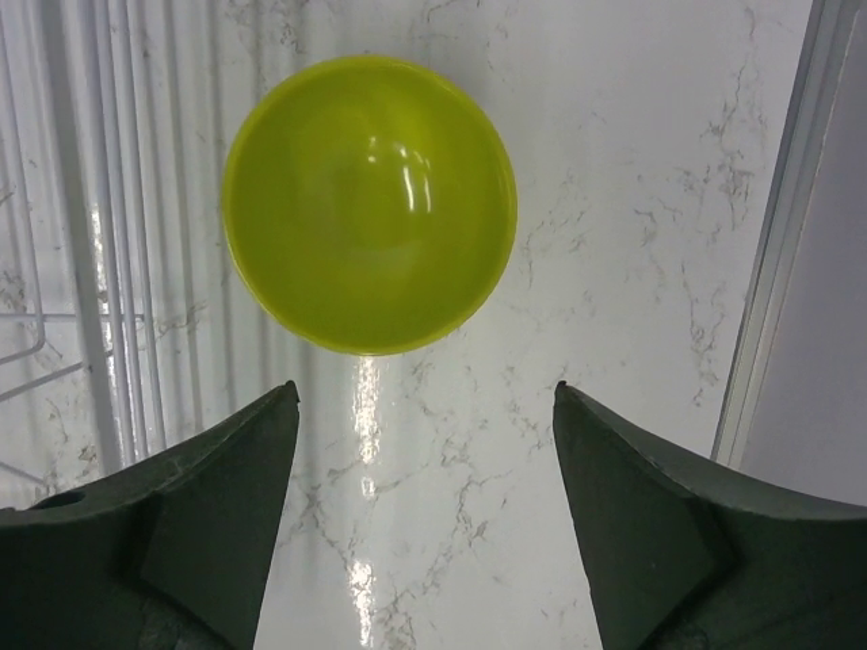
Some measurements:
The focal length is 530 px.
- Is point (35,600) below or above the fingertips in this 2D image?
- Below.
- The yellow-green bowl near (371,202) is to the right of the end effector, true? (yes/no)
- No.
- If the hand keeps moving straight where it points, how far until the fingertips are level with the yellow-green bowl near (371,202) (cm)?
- 12.0 cm.
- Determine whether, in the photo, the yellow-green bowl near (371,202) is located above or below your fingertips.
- Above.
